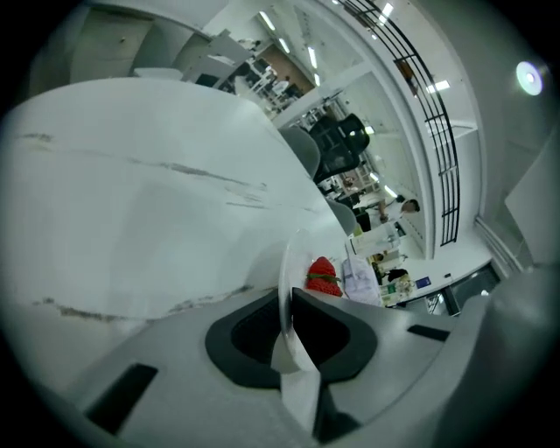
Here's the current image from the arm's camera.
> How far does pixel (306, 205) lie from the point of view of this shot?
29.9 centimeters
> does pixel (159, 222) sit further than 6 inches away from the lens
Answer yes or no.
no
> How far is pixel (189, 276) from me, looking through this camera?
7.4 centimeters
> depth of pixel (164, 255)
6.6 centimeters
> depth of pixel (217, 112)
16.6 centimeters
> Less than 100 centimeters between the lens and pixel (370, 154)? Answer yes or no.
no
